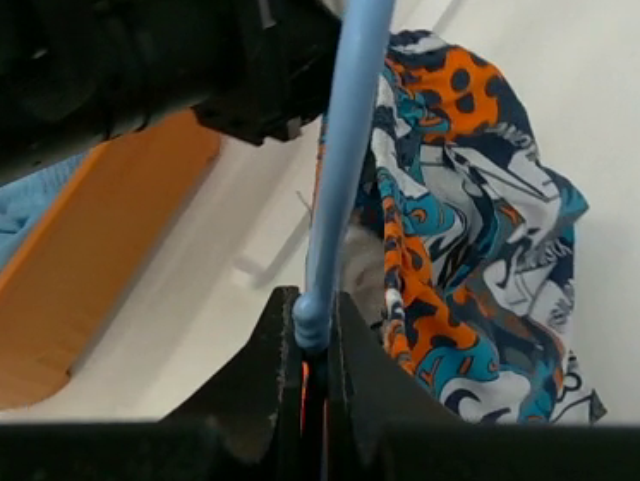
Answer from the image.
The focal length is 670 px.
- Looking at this photo, what's the depth of the spot at pixel (625, 157)? In m, please.
- 0.57 m
- I'm trying to tell which is farther from the camera, the spot at pixel (270, 385) or the spot at pixel (591, 21).
- the spot at pixel (591, 21)
- Compute the depth of the spot at pixel (280, 198) in camera coordinates. In m, please.
- 0.62 m
